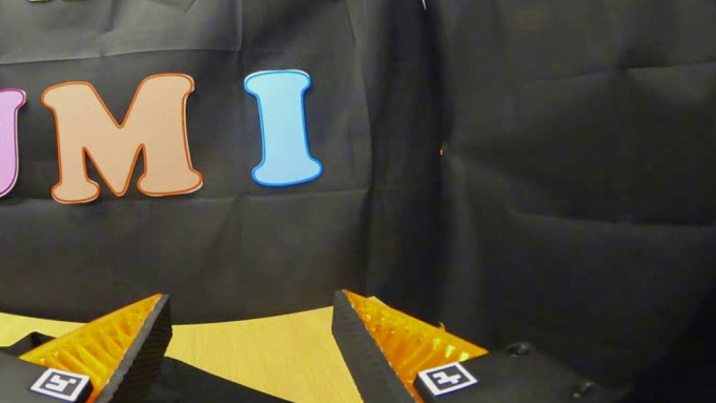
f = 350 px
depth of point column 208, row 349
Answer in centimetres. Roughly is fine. around 56 centimetres
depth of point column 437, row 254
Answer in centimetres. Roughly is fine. around 102 centimetres
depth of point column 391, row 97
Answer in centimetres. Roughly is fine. around 91 centimetres
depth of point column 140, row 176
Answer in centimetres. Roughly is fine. around 62 centimetres
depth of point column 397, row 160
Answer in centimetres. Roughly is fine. around 92 centimetres
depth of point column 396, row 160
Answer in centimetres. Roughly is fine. around 92 centimetres
